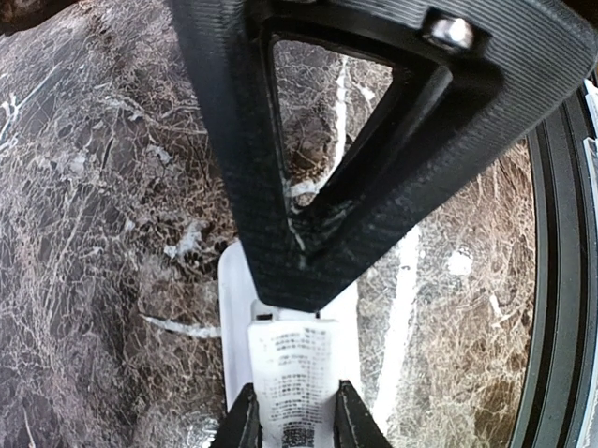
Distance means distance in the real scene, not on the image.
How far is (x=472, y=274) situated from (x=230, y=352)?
0.110m

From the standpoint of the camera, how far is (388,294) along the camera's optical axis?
128mm

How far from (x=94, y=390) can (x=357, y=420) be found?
11.9cm

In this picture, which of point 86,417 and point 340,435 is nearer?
point 340,435

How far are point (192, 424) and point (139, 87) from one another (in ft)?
0.563

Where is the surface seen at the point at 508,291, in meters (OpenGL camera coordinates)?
(0.101, -0.032, -0.130)

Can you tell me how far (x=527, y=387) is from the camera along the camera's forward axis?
11.6cm

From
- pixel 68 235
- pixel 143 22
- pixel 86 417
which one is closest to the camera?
pixel 86 417

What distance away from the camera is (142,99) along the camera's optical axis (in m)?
0.152

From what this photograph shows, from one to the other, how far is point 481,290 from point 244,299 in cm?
10.5

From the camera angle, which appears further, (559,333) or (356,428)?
(559,333)

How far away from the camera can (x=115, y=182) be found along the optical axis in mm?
138

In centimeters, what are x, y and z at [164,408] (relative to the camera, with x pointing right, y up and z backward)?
(-5.6, -7.7, -11.1)

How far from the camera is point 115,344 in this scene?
11.8 cm

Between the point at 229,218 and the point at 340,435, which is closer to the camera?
the point at 340,435

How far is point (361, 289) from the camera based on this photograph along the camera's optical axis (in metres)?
0.129

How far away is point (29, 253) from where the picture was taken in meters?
0.126

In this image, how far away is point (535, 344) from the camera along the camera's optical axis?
0.401 ft

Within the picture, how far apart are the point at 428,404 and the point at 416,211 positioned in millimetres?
104

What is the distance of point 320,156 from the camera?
0.473 feet

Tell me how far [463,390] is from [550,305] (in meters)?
0.066

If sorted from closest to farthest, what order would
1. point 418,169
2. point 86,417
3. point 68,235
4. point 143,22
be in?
1. point 418,169
2. point 86,417
3. point 68,235
4. point 143,22

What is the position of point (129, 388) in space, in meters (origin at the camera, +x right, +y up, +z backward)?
(-0.072, -0.071, -0.113)
